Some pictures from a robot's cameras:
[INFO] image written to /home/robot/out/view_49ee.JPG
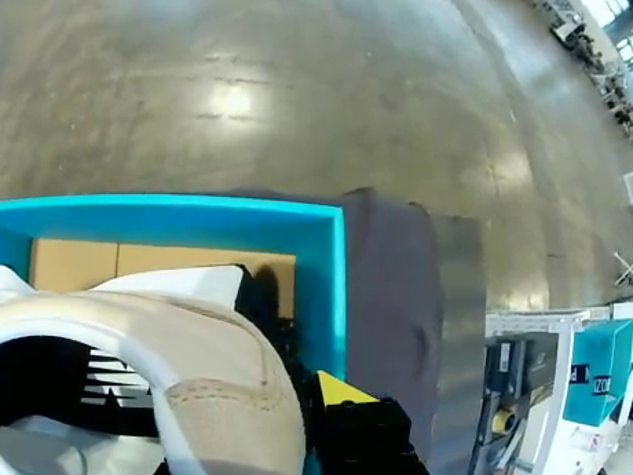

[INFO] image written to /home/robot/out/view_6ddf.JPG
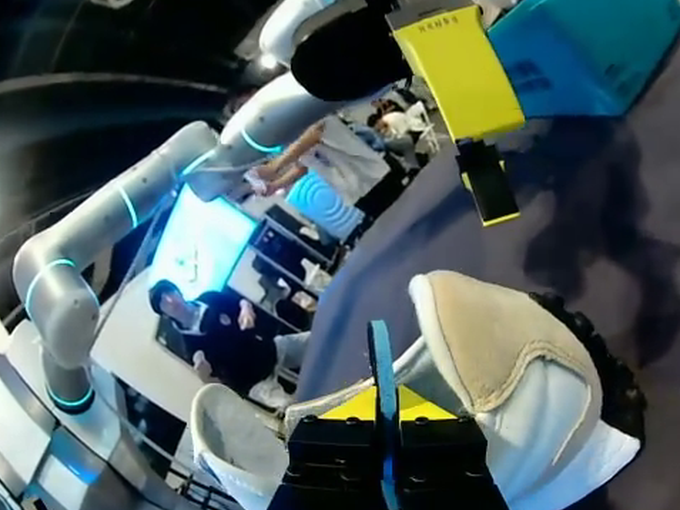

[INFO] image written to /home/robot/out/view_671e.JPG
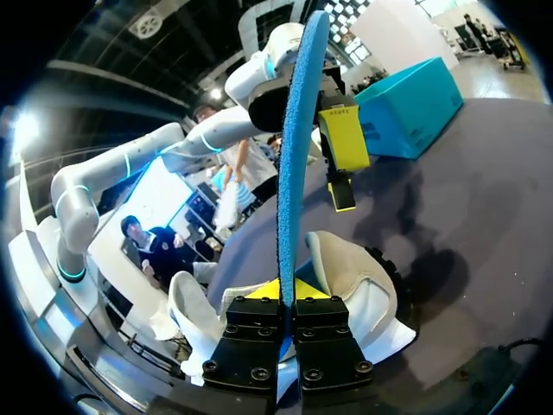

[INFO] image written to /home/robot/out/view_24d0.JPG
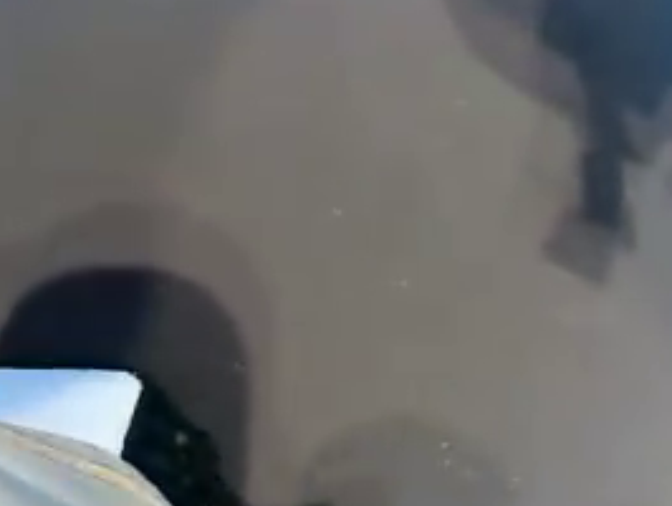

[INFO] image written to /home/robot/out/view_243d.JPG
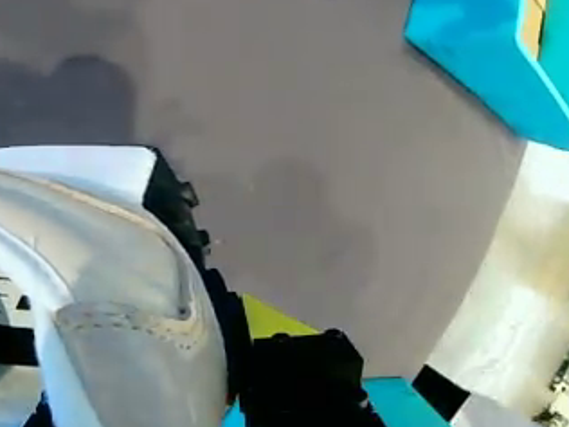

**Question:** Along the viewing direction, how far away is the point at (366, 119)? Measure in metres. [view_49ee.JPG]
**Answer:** Around 1.46 meters.

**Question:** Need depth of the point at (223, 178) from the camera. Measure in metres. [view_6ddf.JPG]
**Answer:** The depth is 0.52 meters.

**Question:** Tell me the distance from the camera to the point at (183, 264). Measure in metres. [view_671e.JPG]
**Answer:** It's about 1.60 meters away.

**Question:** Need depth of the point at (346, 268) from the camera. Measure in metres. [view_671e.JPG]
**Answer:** The depth is 0.11 meters.

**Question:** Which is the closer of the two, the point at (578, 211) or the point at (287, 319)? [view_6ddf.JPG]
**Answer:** That's the point at (578, 211).

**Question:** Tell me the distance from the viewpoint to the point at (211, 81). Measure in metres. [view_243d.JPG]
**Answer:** The depth is 0.28 meters.

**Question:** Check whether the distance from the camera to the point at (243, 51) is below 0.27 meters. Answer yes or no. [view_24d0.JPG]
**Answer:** yes

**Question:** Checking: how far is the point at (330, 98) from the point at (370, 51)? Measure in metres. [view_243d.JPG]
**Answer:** They're about 0.06 meters apart.

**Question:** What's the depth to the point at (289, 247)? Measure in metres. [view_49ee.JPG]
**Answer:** That's 0.30 meters.

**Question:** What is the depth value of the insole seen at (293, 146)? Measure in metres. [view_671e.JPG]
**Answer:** Roughly 0.07 meters.

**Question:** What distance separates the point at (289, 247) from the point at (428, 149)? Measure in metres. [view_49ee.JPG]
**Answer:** Best guess: 1.51 meters.

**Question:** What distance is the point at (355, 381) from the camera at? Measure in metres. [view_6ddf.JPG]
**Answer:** Somewhere near 0.36 meters.

